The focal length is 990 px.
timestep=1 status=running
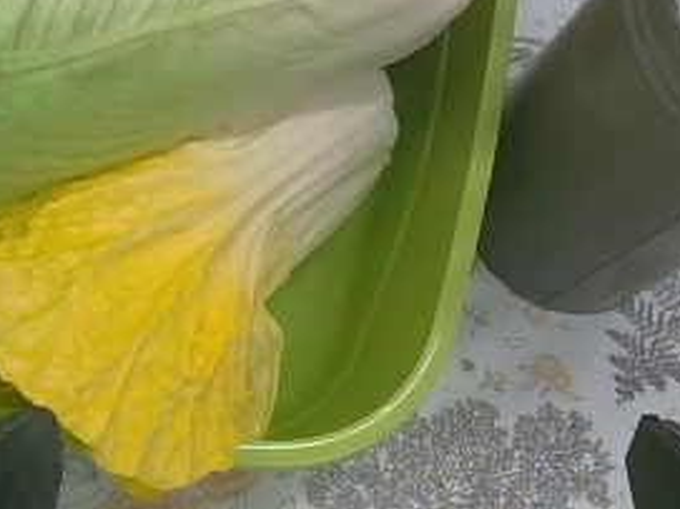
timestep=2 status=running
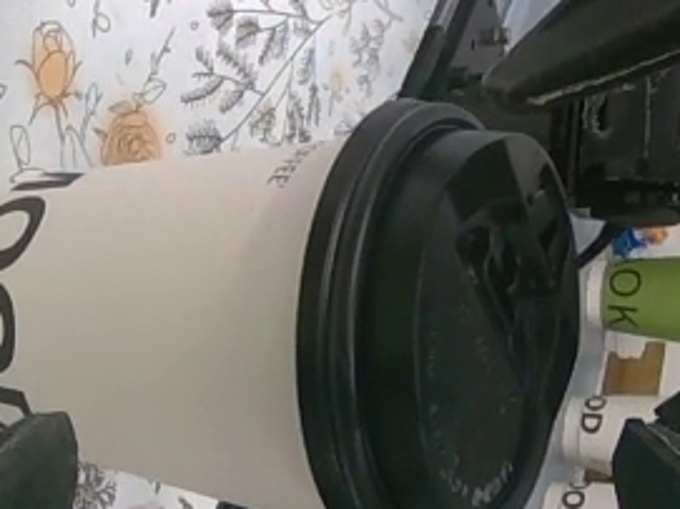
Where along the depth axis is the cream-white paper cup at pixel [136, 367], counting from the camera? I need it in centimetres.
18.1 centimetres
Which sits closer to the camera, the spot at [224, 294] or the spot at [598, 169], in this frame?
the spot at [224, 294]
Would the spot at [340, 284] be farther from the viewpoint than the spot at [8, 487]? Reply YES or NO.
YES
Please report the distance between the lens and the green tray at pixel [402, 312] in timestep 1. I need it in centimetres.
34.1 centimetres
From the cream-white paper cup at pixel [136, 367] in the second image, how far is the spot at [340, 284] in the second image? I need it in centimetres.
4.8 centimetres
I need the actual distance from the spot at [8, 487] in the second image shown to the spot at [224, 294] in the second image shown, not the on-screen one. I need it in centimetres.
5.8 centimetres
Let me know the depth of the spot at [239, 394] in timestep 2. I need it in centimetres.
16.6 centimetres
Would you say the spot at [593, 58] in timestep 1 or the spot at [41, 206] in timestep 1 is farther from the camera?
the spot at [593, 58] in timestep 1
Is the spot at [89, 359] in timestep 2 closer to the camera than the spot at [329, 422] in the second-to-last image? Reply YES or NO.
YES
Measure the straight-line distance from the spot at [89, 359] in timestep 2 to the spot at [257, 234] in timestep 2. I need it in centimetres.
4.5 centimetres
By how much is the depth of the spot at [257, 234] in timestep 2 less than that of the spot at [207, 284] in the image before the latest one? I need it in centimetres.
9.7 centimetres
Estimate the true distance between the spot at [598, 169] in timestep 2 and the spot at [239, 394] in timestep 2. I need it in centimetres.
32.6 centimetres
